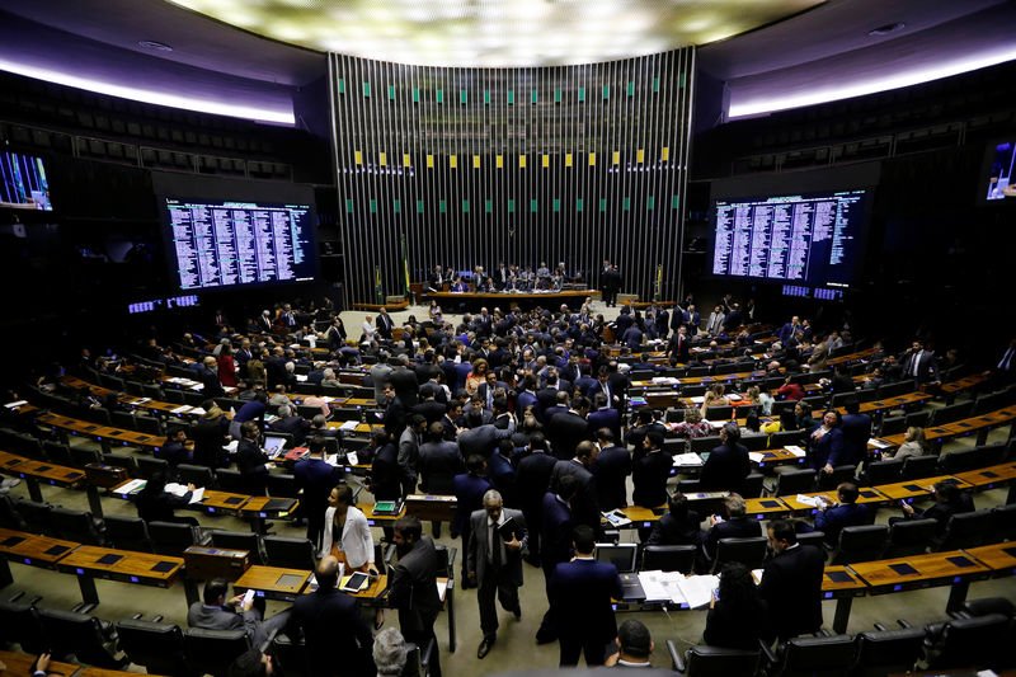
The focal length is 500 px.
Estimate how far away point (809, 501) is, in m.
4.730
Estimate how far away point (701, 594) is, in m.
3.580
